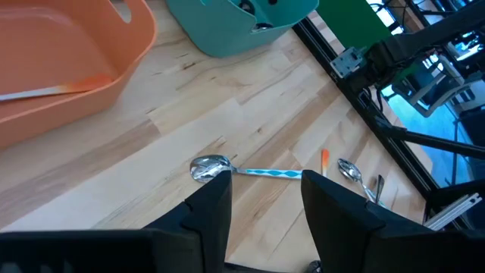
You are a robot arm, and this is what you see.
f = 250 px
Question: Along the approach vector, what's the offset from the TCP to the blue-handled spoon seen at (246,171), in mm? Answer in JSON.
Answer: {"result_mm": 239}

